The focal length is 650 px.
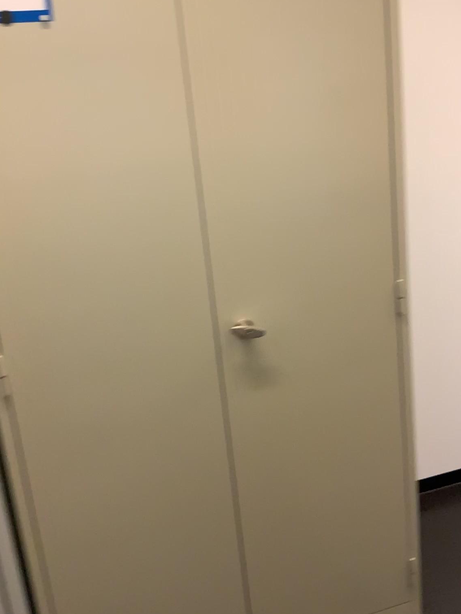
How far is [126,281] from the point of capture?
1413 mm

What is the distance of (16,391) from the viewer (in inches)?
54.8

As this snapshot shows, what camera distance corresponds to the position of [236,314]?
1508 mm

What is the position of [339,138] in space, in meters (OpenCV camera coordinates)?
(0.25, -0.39, 1.47)

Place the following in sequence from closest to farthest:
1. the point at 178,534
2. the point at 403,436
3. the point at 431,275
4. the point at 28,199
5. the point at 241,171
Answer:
1. the point at 28,199
2. the point at 241,171
3. the point at 178,534
4. the point at 403,436
5. the point at 431,275

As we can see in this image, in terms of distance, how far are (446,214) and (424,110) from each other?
35 centimetres

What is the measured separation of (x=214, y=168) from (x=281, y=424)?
649 millimetres

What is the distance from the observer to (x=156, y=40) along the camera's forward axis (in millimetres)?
1301

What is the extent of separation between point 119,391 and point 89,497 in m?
0.27

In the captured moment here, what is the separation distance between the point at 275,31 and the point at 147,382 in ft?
2.69

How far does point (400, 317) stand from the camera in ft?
5.40

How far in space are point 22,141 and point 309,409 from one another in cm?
92

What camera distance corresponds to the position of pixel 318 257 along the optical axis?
1533 millimetres

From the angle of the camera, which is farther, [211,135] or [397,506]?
[397,506]

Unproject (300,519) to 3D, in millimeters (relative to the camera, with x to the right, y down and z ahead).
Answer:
(179, 546, 1715)

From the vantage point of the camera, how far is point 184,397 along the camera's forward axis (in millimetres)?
1527

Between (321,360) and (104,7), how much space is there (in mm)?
934

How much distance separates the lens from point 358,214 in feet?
5.02

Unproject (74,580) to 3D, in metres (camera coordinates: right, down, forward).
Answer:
(-0.37, 0.64, 1.57)

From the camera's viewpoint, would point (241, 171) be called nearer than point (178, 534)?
Yes

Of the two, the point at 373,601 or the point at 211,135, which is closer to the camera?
the point at 211,135

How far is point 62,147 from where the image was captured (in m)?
1.30

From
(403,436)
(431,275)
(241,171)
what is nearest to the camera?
(241,171)
